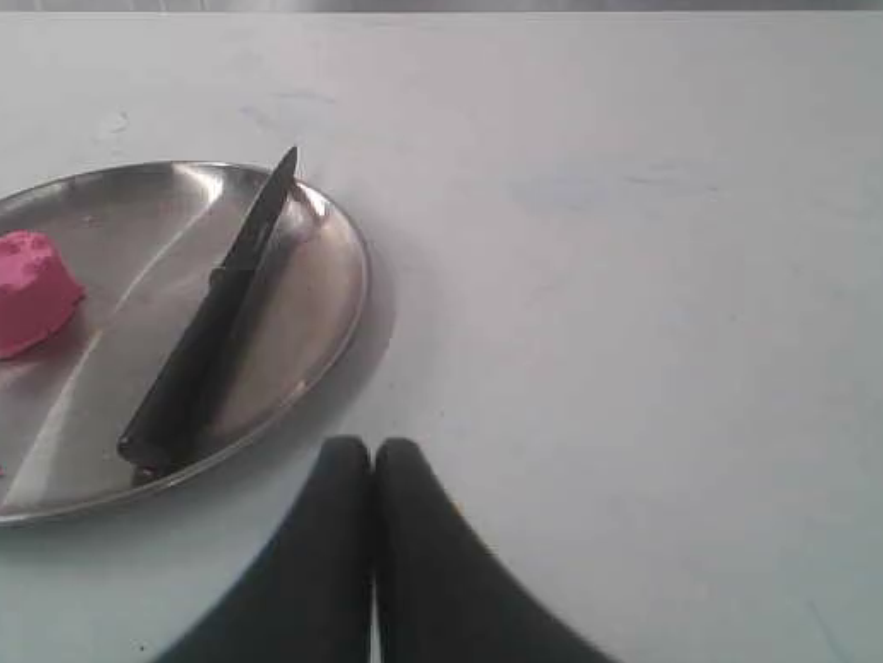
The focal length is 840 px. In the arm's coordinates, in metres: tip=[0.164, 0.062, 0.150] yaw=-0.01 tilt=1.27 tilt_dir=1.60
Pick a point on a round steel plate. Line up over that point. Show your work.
Round steel plate: pixel (328, 243)
Going straight down, the gripper lands: below the image
Error right in the image ≈ -0.034 m
Error up in the image ≈ 0.303 m
Image right, in the arm's axes = (cos(yaw), sin(yaw)) = (cos(-0.01), sin(-0.01)) = (1.000, -0.010)
Image up, in the arm's axes = (-sin(yaw), cos(yaw)) = (0.010, 1.000)
Move = error right × image right + error up × image up = -0.034 × (1.000, -0.010) + 0.303 × (0.010, 1.000) = (-0.031, 0.303) m
Goal = tip + move = (0.164, 0.062) + (-0.031, 0.303) = (0.133, 0.365) m
Length of the move = √((-0.031)² + 0.303²) = 0.305 m
Already lined up (within 0.02 m)? 0.305 ≥ 0.02, so no
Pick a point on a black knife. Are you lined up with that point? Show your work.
Black knife: pixel (210, 328)
Going straight down, the gripper lands: below the image
Error right in the image ≈ -0.085 m
Error up in the image ≈ 0.219 m
Image right, in the arm's axes = (cos(yaw), sin(yaw)) = (cos(-0.01), sin(-0.01)) = (1.000, -0.010)
Image up, in the arm's axes = (-sin(yaw), cos(yaw)) = (0.010, 1.000)
Move = error right × image right + error up × image up = -0.085 × (1.000, -0.010) + 0.219 × (0.010, 1.000) = (-0.083, 0.220) m
Goal = tip + move = (0.164, 0.062) + (-0.083, 0.220) = (0.081, 0.282) m
Length of the move = √((-0.083)² + 0.220²) = 0.235 m
Lined up (within 0.02 m)? 0.235 ≥ 0.02, so no
